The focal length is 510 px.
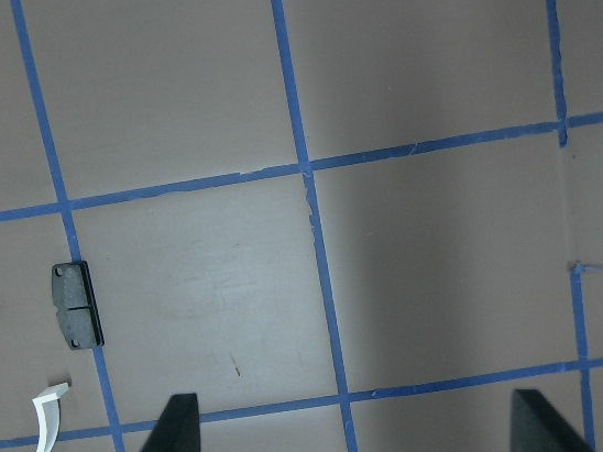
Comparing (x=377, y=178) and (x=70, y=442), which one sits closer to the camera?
(x=377, y=178)

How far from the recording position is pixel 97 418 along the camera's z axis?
53.5 cm

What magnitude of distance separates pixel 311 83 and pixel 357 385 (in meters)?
0.30

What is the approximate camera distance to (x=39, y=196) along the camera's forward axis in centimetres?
50.0

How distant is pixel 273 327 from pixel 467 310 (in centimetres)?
19.1

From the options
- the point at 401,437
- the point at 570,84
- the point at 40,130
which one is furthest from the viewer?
the point at 401,437

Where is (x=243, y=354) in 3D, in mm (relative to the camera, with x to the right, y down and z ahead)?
(-58, 129, 516)

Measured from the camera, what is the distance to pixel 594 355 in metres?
0.50

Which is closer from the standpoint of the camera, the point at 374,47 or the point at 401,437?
the point at 374,47

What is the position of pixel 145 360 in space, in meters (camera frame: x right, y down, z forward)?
(-0.158, 0.136, 0.522)

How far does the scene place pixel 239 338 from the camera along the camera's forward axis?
0.51 metres

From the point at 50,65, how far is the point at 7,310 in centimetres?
24.7

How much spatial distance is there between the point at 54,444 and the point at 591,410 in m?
0.55

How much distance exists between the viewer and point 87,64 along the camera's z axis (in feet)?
1.57

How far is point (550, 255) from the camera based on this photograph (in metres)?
0.48

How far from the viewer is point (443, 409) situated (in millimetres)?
515

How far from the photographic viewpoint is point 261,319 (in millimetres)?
510

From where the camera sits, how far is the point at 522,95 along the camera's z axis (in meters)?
0.46

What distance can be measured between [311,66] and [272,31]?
4.8 cm

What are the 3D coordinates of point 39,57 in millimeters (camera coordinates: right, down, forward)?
(-245, -157, 478)

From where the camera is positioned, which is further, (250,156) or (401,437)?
(401,437)

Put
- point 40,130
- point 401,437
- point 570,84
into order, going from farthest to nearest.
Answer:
point 401,437
point 40,130
point 570,84

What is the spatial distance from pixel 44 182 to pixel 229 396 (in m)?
0.28
